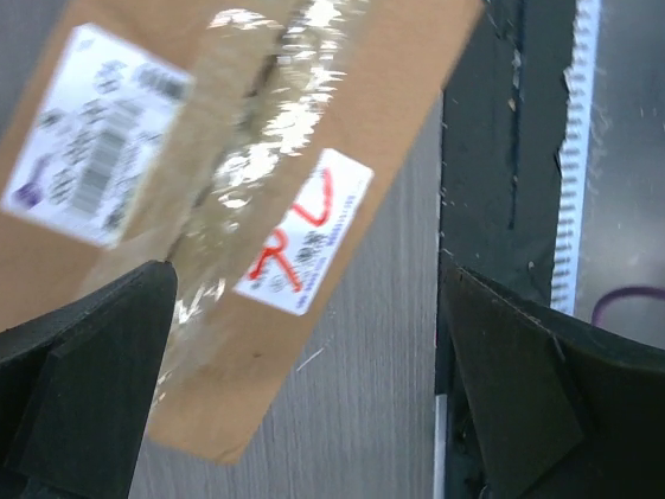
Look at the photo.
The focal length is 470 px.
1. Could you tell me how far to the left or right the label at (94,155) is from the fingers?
8.5 cm left.
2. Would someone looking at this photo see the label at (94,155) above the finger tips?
Yes.
